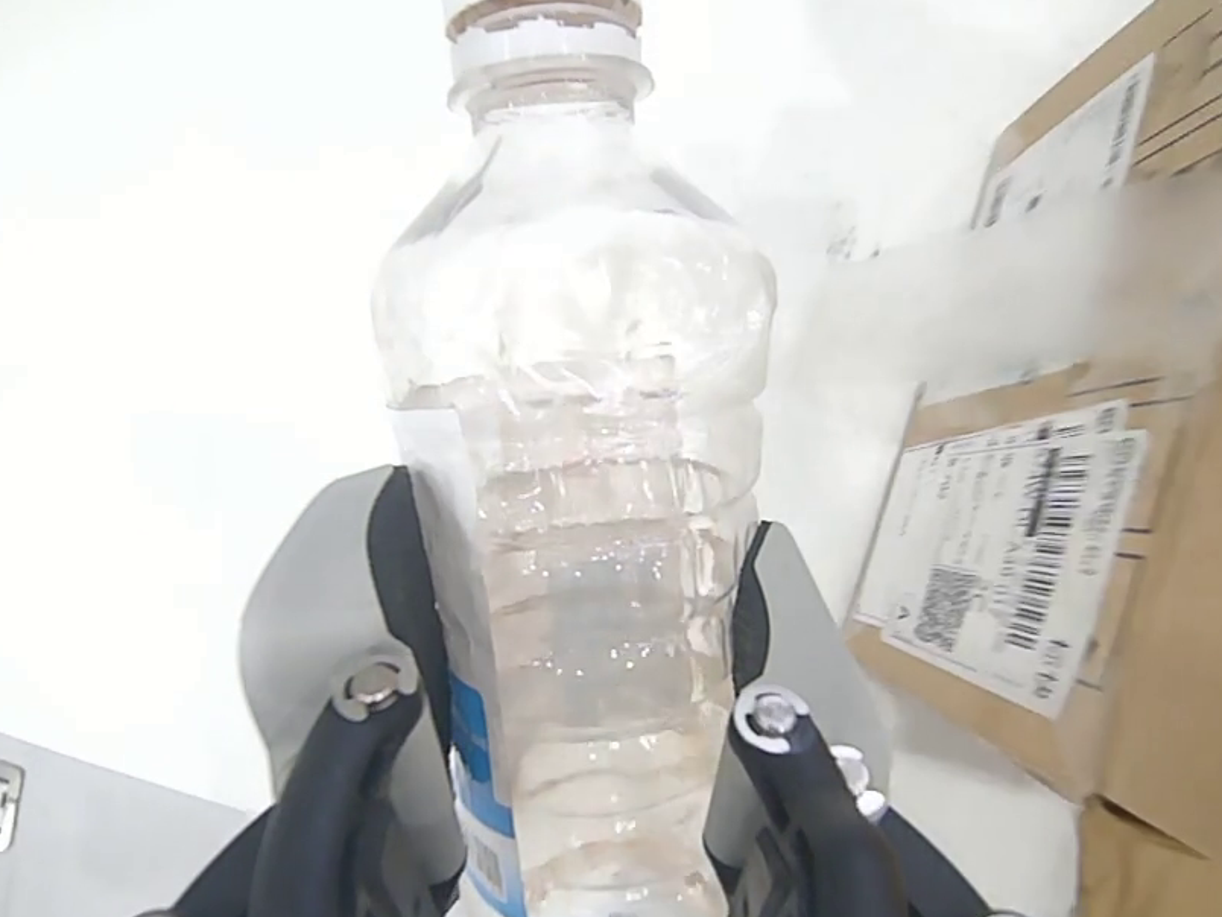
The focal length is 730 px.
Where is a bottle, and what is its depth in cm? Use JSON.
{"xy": [573, 320], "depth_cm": 9.9}
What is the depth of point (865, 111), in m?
0.30
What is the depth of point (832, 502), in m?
0.32
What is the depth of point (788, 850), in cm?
7.9
